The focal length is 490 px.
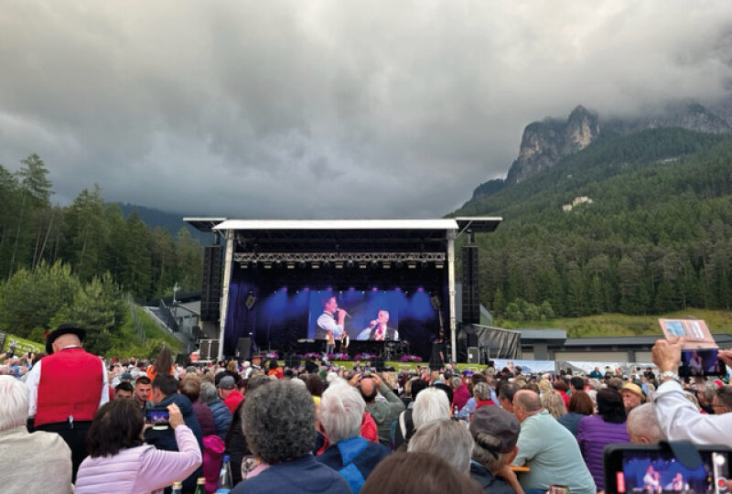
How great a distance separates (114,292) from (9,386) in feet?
105

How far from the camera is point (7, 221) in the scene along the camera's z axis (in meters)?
37.7

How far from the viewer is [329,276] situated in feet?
81.6

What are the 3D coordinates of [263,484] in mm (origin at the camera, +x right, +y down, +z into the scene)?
(-353, 813, 1680)

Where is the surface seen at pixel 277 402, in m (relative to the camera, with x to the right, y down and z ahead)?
(-0.36, 0.63, 1.98)

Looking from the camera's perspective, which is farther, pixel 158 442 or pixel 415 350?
pixel 415 350

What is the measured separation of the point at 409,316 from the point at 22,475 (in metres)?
22.6

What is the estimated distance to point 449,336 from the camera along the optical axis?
23.1 m

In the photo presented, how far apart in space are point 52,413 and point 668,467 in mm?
3571

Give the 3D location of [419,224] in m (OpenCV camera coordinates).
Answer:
(2.40, -1.00, 21.95)

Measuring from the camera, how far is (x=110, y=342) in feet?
92.2

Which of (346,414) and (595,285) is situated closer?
(346,414)

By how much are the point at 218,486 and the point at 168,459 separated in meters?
1.52

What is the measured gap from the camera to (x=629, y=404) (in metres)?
4.84

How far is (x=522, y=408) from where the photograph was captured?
11.0 feet

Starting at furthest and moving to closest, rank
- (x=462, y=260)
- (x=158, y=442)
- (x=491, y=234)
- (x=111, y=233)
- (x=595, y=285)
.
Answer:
(x=491, y=234), (x=595, y=285), (x=111, y=233), (x=462, y=260), (x=158, y=442)

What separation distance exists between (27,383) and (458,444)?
301cm

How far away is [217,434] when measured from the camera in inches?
166

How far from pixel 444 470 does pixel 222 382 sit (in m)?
4.38

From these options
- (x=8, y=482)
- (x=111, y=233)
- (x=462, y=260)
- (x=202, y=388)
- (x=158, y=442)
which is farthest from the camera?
(x=111, y=233)

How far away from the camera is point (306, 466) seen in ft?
6.06

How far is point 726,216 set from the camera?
6706cm

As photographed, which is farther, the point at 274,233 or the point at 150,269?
the point at 150,269
